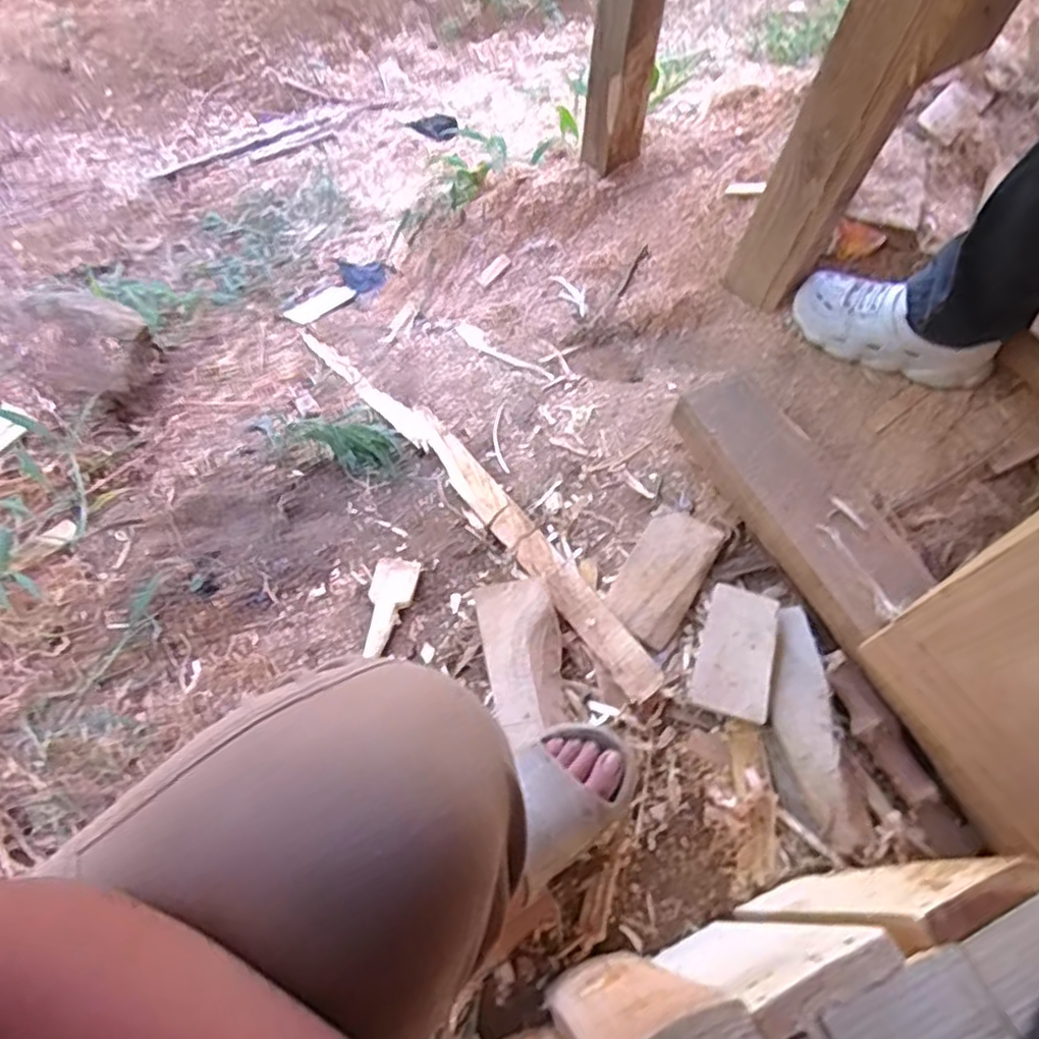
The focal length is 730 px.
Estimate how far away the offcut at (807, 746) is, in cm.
81.2
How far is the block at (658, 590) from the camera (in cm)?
90.7
